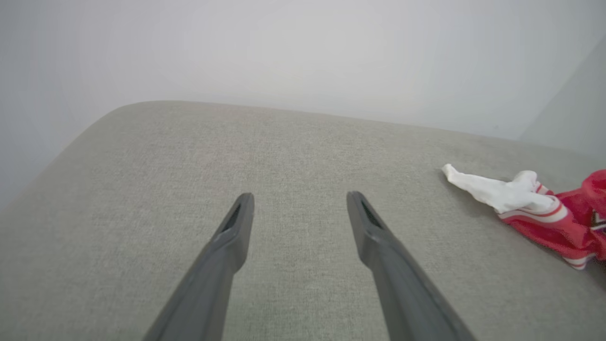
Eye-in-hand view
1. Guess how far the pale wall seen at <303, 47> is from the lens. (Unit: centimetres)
About 44.0 centimetres.
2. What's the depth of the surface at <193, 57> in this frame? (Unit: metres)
About 0.447 metres.
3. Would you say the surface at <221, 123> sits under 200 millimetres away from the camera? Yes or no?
No.
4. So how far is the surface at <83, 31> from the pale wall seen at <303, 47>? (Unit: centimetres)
About 39.5 centimetres.
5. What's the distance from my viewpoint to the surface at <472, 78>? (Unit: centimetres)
About 48.9 centimetres.
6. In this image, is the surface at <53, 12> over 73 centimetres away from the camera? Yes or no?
No.
